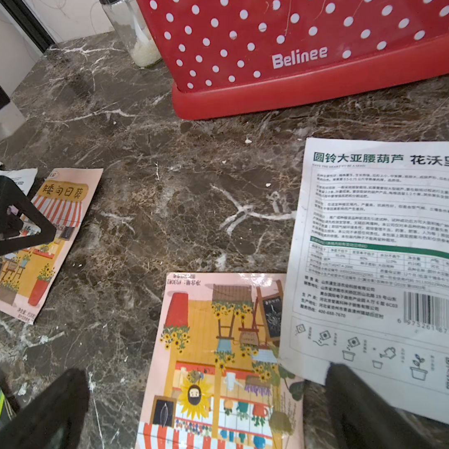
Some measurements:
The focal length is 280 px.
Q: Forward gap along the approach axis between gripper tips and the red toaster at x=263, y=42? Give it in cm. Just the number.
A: 19.8
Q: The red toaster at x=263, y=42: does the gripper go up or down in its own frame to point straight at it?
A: up
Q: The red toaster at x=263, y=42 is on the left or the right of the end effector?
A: right
